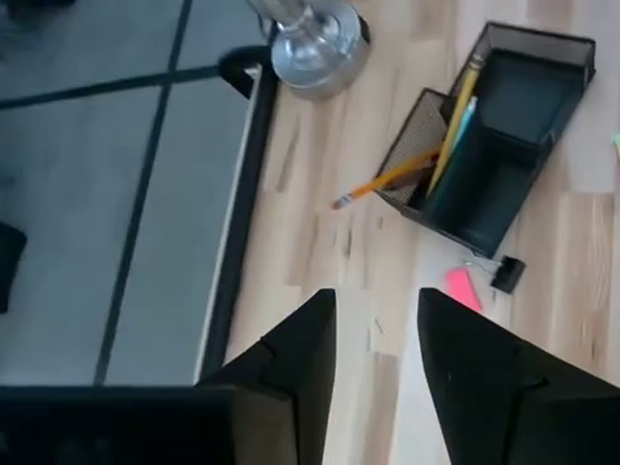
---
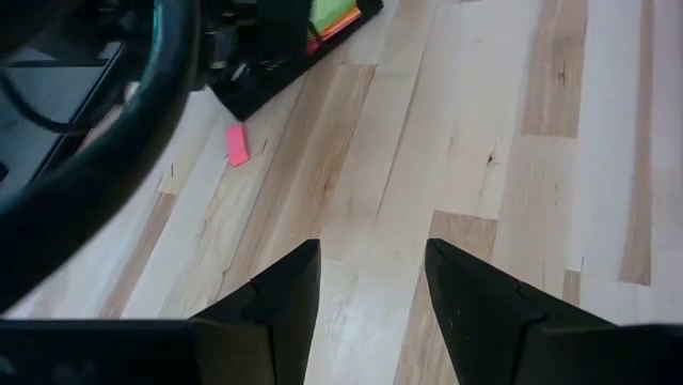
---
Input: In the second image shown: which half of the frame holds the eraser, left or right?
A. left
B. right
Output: A
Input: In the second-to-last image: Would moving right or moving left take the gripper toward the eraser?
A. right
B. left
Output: A
